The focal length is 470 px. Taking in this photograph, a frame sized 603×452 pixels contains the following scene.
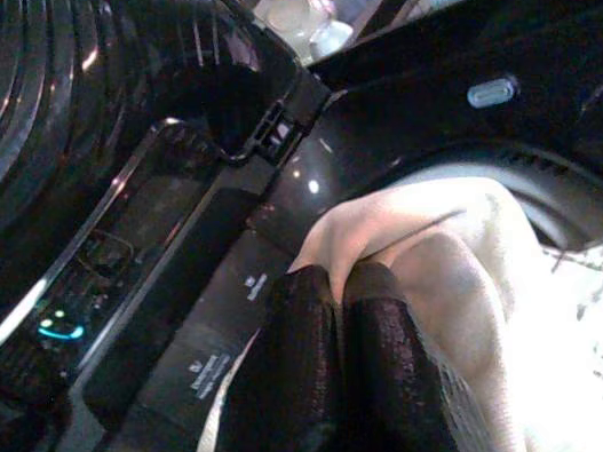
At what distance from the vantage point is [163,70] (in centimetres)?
37.0

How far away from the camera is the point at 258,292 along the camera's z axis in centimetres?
47.1

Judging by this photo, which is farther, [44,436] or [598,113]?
[44,436]

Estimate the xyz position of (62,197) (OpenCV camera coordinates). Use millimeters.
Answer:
(-173, -21, 334)

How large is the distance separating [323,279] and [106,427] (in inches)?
15.46

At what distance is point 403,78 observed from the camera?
0.42m

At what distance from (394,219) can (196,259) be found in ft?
1.20

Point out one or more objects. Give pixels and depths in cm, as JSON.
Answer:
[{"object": "control panel", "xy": [120, 263], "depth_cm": 39.1}]

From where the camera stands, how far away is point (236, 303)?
46.1 cm

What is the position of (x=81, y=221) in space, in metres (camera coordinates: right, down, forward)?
(-0.167, -0.003, 0.351)

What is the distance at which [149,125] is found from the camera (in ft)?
1.23

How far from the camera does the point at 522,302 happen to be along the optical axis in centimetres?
9.6

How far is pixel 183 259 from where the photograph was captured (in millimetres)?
431

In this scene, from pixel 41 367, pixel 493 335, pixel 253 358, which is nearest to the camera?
pixel 253 358

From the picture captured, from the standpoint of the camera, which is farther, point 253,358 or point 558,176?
point 558,176

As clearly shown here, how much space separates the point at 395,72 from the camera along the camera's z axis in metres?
0.42

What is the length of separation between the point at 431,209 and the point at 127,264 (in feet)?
1.14

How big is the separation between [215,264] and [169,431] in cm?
16.0
